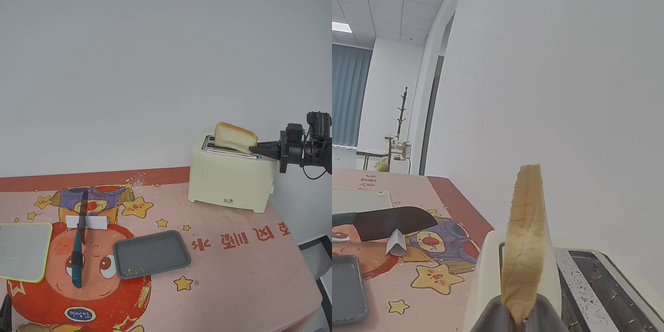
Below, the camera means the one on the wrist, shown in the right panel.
Input: What's the range from the camera to the spot at pixel [579, 118]? Roughly is fine.
Output: about 383 mm
Input: I'd like the distance from the camera to the spot at pixel [625, 99]. Roughly is fine.
Output: about 300 mm
Input: Find the distance between the spot at pixel [427, 41] and the camera. Roughly is fine.
Output: about 4105 mm
Input: Which is closer: the spot at pixel [459, 46], the spot at pixel [404, 304]?
Output: the spot at pixel [404, 304]
Input: Find the distance between the spot at pixel [333, 42] and the camera. Roughly is fine.
Output: about 4840 mm
